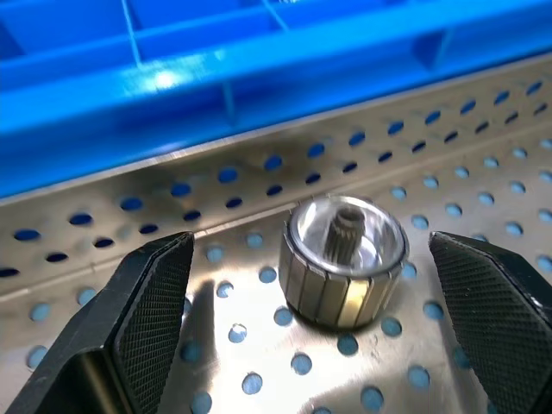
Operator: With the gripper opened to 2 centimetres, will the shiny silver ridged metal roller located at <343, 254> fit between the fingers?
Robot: no
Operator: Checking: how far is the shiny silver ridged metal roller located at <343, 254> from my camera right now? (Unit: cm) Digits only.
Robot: 8.9
